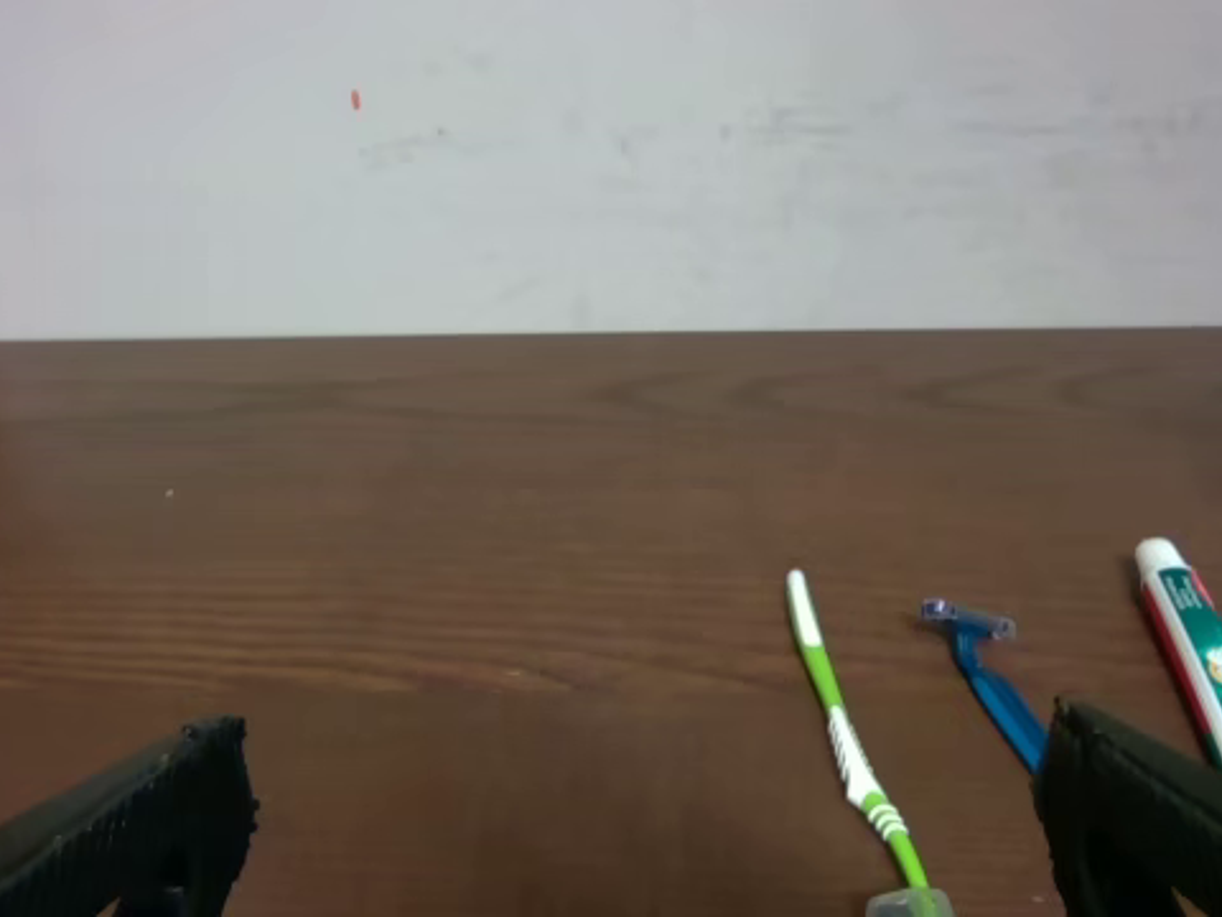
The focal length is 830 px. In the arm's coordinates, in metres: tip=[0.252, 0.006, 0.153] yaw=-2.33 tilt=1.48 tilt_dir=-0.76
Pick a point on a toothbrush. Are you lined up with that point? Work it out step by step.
Toothbrush: at (866, 798)
Going straight down, the gripper lands: below the image
Error right in the image ≈ 0.078 m
Error up in the image ≈ 0.108 m
Image right, in the arm's axes = (cos(yaw), sin(yaw)) = (cos(-2.33), sin(-2.33)) = (-0.688, -0.725)
Image up, in the arm's axes = (-sin(yaw), cos(yaw)) = (0.725, -0.688)
Move = error right × image right + error up × image up = 0.078 × (-0.688, -0.725) + 0.108 × (0.725, -0.688) = (0.025, -0.131) m
Target = tip + move = (0.252, 0.006) + (0.025, -0.131) = (0.277, -0.125) m
Length of the move = √(0.025² + (-0.131)²) = 0.133 m
Lined up (within 0.02 m)? 0.133 ≥ 0.02, so no
